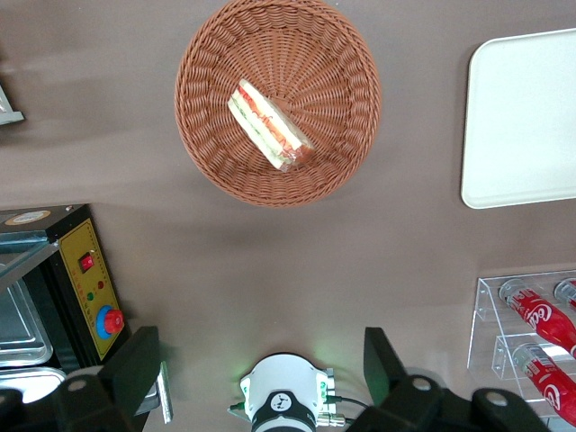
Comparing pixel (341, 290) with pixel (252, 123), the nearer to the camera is pixel (252, 123).
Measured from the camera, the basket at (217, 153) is 22 inches away.
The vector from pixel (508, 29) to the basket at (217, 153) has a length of 18 inches.
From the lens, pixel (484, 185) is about 23 inches away.
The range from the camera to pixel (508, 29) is 20 inches.
